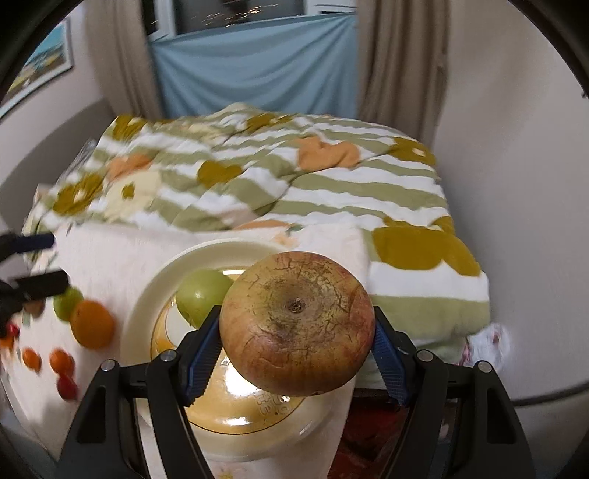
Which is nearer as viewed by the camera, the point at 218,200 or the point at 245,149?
the point at 218,200

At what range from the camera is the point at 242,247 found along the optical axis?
21.9 cm

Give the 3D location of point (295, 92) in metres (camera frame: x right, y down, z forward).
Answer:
(0.000, -0.952, 1.110)

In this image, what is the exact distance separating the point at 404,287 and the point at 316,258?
0.292 m

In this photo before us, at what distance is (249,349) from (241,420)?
118 millimetres

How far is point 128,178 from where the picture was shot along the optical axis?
2.154ft

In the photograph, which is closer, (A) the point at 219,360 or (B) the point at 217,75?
(A) the point at 219,360

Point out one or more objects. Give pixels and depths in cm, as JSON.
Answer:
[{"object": "plate", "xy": [147, 295], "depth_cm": 18.7}, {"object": "big russet apple", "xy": [296, 321], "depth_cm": 8.3}]

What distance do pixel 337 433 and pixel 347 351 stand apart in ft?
0.366

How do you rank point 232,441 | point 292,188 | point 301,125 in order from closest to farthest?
point 232,441
point 292,188
point 301,125

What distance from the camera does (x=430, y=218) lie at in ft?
1.636

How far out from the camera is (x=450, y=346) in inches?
14.61

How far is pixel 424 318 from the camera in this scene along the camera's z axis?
1.029ft

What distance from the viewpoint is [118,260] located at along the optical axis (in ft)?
0.822

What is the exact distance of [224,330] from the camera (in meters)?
0.088

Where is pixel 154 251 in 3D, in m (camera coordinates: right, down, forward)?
(-0.188, 0.000, 0.259)

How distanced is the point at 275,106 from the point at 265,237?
1281mm

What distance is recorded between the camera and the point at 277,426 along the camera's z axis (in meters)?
0.132
